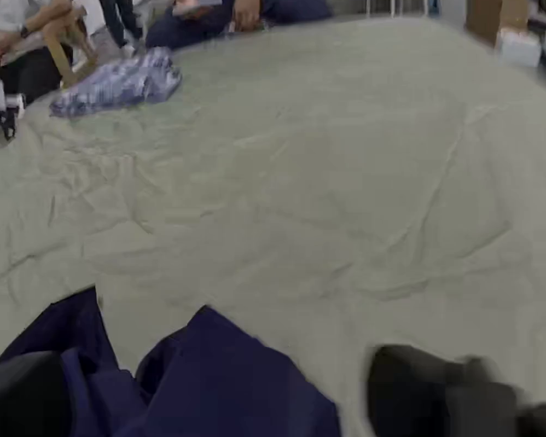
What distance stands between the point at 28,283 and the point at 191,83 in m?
0.450

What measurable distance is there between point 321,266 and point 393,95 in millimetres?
293

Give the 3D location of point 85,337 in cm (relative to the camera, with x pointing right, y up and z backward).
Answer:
(-15.7, -10.5, -22.2)

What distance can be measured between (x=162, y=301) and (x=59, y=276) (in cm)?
13.7

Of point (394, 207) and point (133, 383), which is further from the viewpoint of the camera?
point (394, 207)

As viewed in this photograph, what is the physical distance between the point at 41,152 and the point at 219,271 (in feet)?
1.609

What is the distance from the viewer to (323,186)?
308mm

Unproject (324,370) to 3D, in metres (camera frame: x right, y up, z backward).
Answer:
(0.038, -0.102, -0.196)

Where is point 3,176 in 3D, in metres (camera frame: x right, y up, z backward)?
(-0.535, 0.081, -0.458)

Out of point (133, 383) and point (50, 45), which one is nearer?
point (133, 383)

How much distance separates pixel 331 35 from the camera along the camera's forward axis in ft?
2.004

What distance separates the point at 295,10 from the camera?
2.454 ft

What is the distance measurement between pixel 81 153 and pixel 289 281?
16.39 inches

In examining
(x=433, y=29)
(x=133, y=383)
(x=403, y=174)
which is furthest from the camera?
(x=433, y=29)

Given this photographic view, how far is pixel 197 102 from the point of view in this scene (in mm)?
479

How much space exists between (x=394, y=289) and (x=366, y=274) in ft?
0.081

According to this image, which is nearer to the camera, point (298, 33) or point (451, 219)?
point (451, 219)

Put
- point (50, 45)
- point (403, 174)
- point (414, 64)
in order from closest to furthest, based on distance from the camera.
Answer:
point (403, 174) → point (414, 64) → point (50, 45)

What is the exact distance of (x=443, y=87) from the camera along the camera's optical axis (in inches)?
15.97

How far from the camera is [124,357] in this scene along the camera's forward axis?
0.214 m

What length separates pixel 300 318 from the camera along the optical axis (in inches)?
8.81

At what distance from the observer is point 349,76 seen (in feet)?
1.509

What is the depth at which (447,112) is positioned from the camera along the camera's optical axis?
14.28 inches
